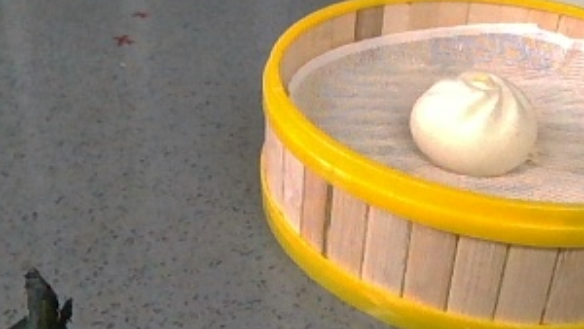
Q1. Can the hand, opened 2 cm, get around the cream-white bun?
A. Yes
B. No
A1. B. No

Q2. From this vantage point, how far off is the cream-white bun?
A. 72.2 cm
B. 34.3 cm
A2. B. 34.3 cm

Q3. Guess how far the steamer basket is from the lens.
A. 131.0 cm
B. 60.9 cm
C. 28.3 cm
A3. C. 28.3 cm

